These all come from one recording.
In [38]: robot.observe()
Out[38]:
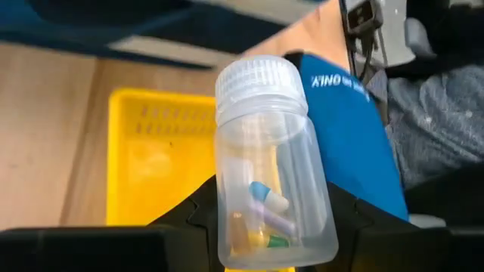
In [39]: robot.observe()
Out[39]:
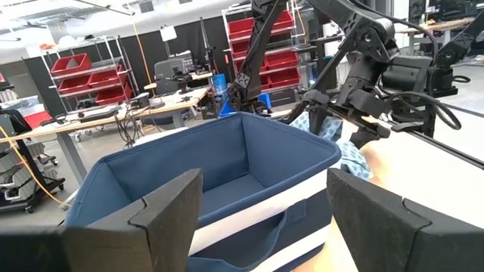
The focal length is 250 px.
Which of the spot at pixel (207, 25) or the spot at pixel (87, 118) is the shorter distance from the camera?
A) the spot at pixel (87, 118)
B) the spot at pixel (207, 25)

A

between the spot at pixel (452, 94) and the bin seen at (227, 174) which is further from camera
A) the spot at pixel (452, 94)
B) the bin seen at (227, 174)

A

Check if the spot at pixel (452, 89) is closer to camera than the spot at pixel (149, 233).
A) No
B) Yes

A

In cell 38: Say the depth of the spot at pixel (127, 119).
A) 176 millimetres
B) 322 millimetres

A

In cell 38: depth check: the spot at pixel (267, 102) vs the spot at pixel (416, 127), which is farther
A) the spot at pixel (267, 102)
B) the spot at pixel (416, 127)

B

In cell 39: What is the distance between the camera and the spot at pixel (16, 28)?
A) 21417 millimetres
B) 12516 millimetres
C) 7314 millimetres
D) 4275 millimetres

D

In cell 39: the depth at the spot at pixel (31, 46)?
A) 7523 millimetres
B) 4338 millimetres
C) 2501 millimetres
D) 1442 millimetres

B

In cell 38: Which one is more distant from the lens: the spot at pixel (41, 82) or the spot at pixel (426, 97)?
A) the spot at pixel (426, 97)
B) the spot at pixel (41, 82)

A

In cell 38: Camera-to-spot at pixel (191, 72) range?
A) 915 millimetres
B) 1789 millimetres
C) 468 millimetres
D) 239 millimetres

D

